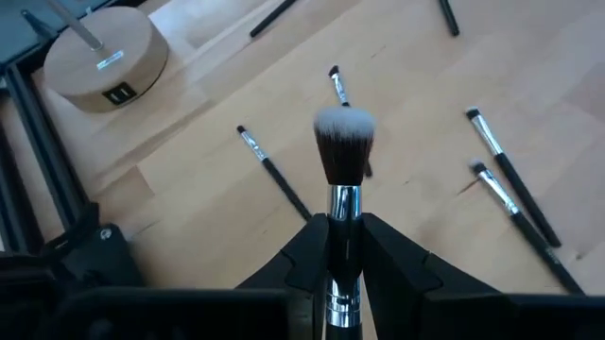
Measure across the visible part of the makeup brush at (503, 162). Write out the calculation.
True size ≈ 13.4 cm
Opposite edges: (469, 107), (556, 247)
Size in pixels = √((556 − 469)² + (247 − 107)²) = 165 px
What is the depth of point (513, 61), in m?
0.302
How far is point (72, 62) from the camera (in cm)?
35.1
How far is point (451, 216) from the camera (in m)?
0.250
